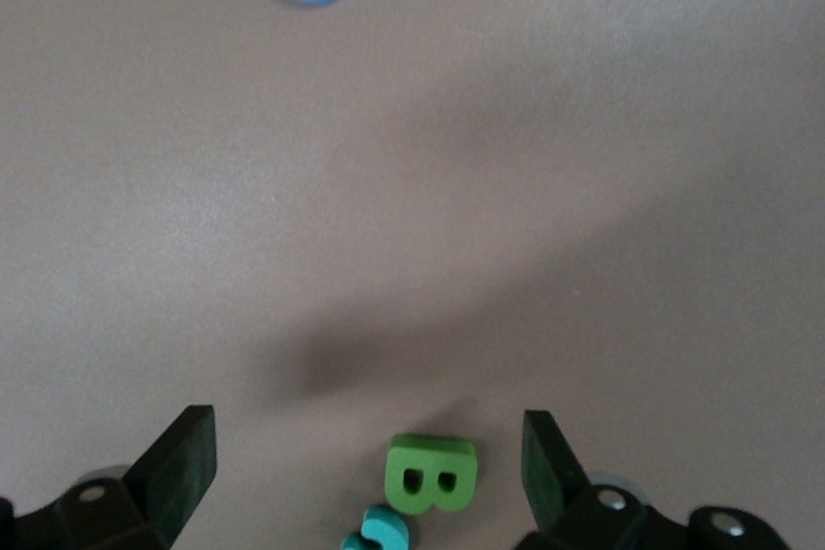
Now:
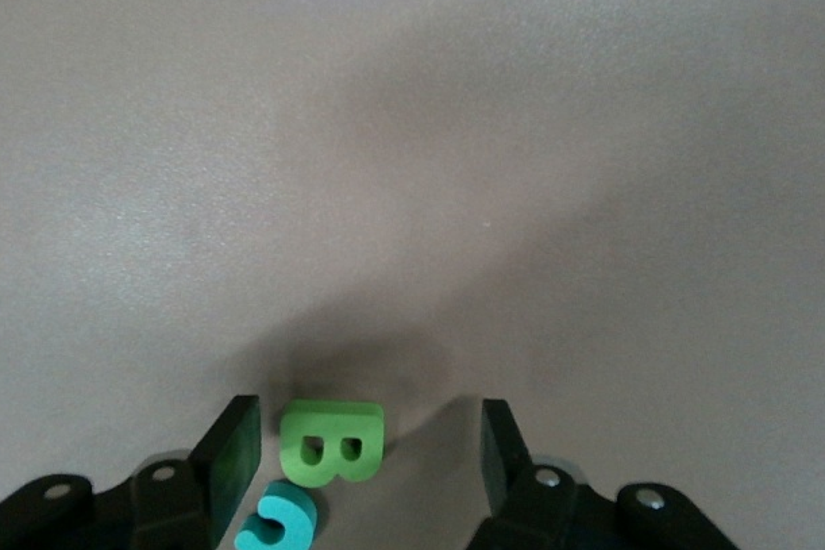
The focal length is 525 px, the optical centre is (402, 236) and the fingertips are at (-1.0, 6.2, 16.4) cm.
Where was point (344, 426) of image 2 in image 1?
[442, 462]
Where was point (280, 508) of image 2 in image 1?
[379, 530]
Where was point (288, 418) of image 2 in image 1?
[393, 452]
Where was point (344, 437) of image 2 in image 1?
[441, 471]
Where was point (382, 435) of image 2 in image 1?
[476, 472]
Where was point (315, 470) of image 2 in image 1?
[414, 499]
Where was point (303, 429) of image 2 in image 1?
[405, 462]
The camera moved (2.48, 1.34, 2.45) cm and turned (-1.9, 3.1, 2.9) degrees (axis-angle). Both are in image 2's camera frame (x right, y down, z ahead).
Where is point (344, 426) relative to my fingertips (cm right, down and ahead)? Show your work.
Same point in image 1: (442, 462)
Lens distortion: small
Without the rotation = (442, 462) rotated by (1.9, -3.1, -2.9) degrees = (424, 439)
Disparity in x = 424 - 344 = 80 px
Pixels from centre = 424 - 402 = 22 px
Depth = (focal length * move right - pixels from centre * move ahead) / disparity = (525 * 2.48 - 22 * 2.45) / 80 = (1302 - 53.9) / 80 = 1248.1 / 80 = 15.6 cm
Right of the camera = (x - centre x) * depth / focal length = (344 - 402) * 15.6 / 525 = -1.7 cm
Down from the camera = (y - centre y) * depth / focal length = (426 - 236) * 15.6 / 525 = 5.6 cm
From the fingertips = (right, down, depth) - fingertips = (-1.7, 5.6, 15.6) - (-1.0, 6.2, 16.4) = (-0.7, -0.6, -0.8) cm
Between the fingers? yes
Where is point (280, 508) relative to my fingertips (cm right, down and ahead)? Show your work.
Same point in image 1: (379, 530)
Lens distortion: small
Without the rotation = (379, 530) rotated by (1.9, -3.1, -2.9) degrees = (365, 510)
Disparity in x = 365 - 280 = 85 px
Pixels from centre = 365 - 402 = -37 px
Depth = (focal length * move right - pixels from centre * move ahead) / disparity = (525 * 2.48 - (-37) * 2.45) / 85 = (1302 - (-90.65)) / 85 = 1392.65 / 85 = 16.4 cm
Right of the camera = (x - centre x) * depth / focal length = (280 - 402) * 16.4 / 525 = -3.8 cm
Down from the camera = (y - centre y) * depth / focal length = (508 - 236) * 16.4 / 525 = 8.5 cm
From the fingertips = (right, down, depth) - fingertips = (-3.8, 8.5, 16.4) - (-1.0, 6.2, 16.4) = (-2.8, 2.3, 0.0) cm
Between the fingers? no
